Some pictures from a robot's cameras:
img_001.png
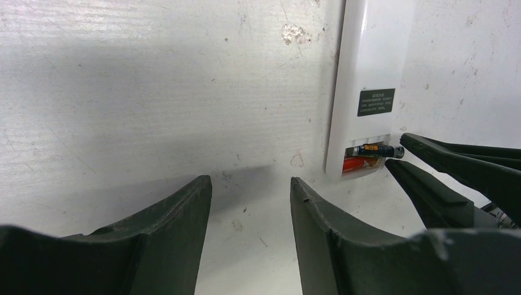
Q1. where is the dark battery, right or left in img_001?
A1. right

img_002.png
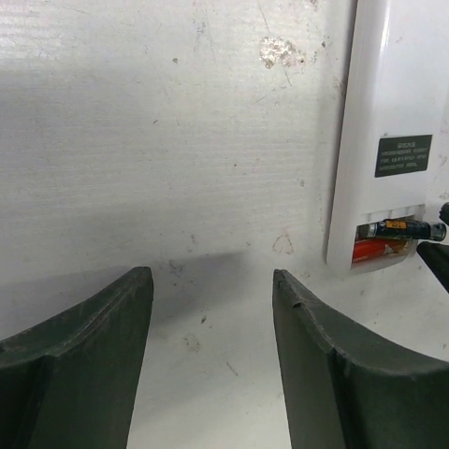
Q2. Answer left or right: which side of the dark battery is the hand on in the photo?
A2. left

